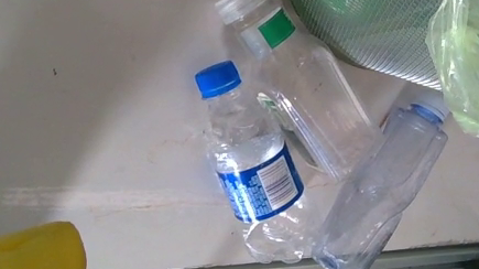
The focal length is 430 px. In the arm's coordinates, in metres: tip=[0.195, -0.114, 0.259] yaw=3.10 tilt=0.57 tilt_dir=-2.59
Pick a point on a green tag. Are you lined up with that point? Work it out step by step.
Green tag: pixel (276, 28)
Where the gripper would land: (135, 91)
Gap right in the image ~ 0.093 m
Gap up in the image ~ 0.043 m
Image right, in the arm's axes = (cos(yaw), sin(yaw)) = (cos(3.10), sin(3.10)) = (-0.999, 0.042)
Image up, in the arm's axes = (-sin(yaw), cos(yaw)) = (-0.042, -0.999)
Move = gap right * image right + gap up * image up = 0.093 * (-0.999, 0.042) + 0.043 * (-0.042, -0.999) = (-0.095, -0.039) m
New position = tip + move = (0.195, -0.114) + (-0.095, -0.039) = (0.100, -0.153) m
Distance to move = sqrt((-0.095)**2 + (-0.039)**2) = 0.103 m
Lined up (within 0.02 m)? 0.103 >= 0.02, so no
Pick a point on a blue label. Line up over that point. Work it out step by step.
Blue label: pixel (260, 192)
Where the gripper would land: (135, 91)
Gap right in the image ~ 0.072 m
Gap up in the image ~ -0.071 m
Image right, in the arm's axes = (cos(yaw), sin(yaw)) = (cos(3.10), sin(3.10)) = (-0.999, 0.042)
Image up, in the arm's axes = (-sin(yaw), cos(yaw)) = (-0.042, -0.999)
Move = gap right * image right + gap up * image up = 0.072 * (-0.999, 0.042) + (-0.071) * (-0.042, -0.999) = (-0.069, 0.074) m
New position = tip + move = (0.195, -0.114) + (-0.069, 0.074) = (0.126, -0.040) m
Distance to move = sqrt((-0.069)**2 + 0.074**2) = 0.101 m
Already lined up (within 0.02 m)? 0.101 >= 0.02, so no
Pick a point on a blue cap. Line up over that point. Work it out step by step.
Blue cap: pixel (220, 77)
Where the gripper would land: (135, 91)
Gap right in the image ~ 0.054 m
Gap up in the image ~ 0.009 m
Image right, in the arm's axes = (cos(yaw), sin(yaw)) = (cos(3.10), sin(3.10)) = (-0.999, 0.042)
Image up, in the arm's axes = (-sin(yaw), cos(yaw)) = (-0.042, -0.999)
Move = gap right * image right + gap up * image up = 0.054 * (-0.999, 0.042) + 0.009 * (-0.042, -0.999) = (-0.054, -0.007) m
New position = tip + move = (0.195, -0.114) + (-0.054, -0.007) = (0.141, -0.121) m
Distance to move = sqrt((-0.054)**2 + (-0.007)**2) = 0.054 m
Already lined up (within 0.02 m)? 0.054 >= 0.02, so no
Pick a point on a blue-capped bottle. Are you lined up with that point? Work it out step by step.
Blue-capped bottle: pixel (248, 151)
Where the gripper would land: (135, 91)
Gap right in the image ~ 0.067 m
Gap up in the image ~ -0.042 m
Image right, in the arm's axes = (cos(yaw), sin(yaw)) = (cos(3.10), sin(3.10)) = (-0.999, 0.042)
Image up, in the arm's axes = (-sin(yaw), cos(yaw)) = (-0.042, -0.999)
Move = gap right * image right + gap up * image up = 0.067 * (-0.999, 0.042) + (-0.042) * (-0.042, -0.999) = (-0.065, 0.045) m
New position = tip + move = (0.195, -0.114) + (-0.065, 0.045) = (0.130, -0.069) m
Distance to move = sqrt((-0.065)**2 + 0.045**2) = 0.079 m
Lined up (within 0.02 m)? 0.079 >= 0.02, so no
